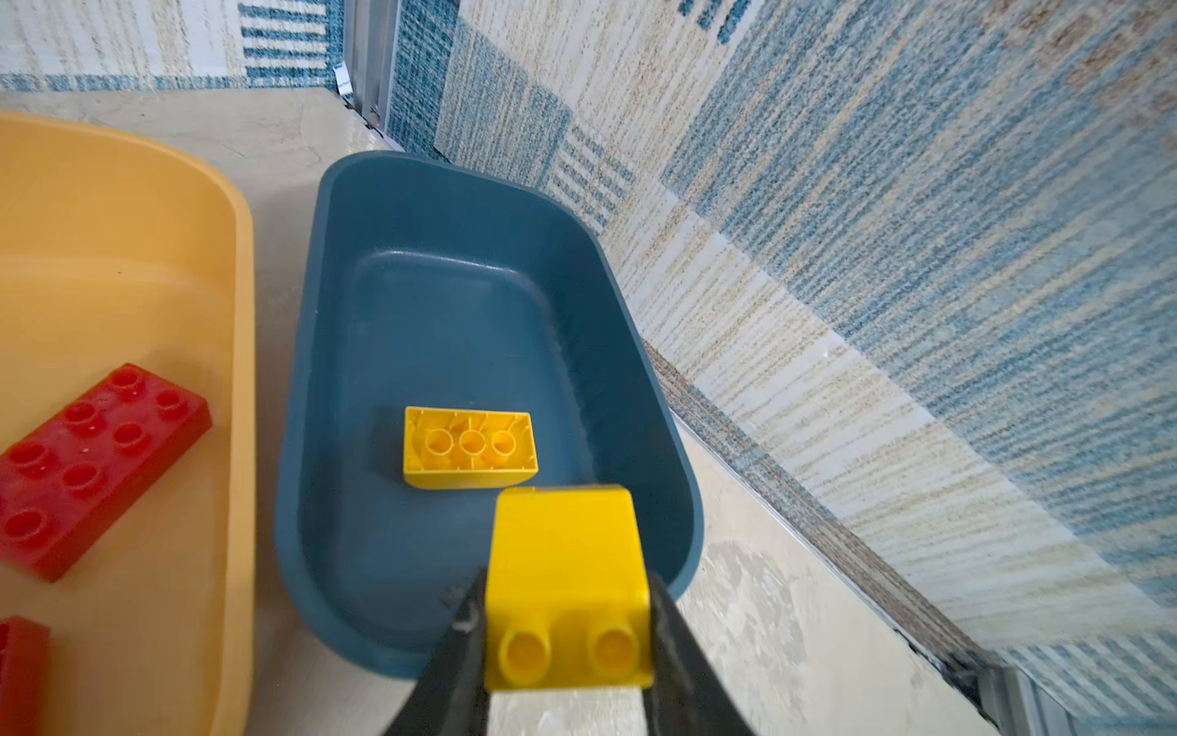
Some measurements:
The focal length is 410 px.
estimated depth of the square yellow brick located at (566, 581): 0.082 meters
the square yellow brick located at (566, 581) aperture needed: 0.031 meters
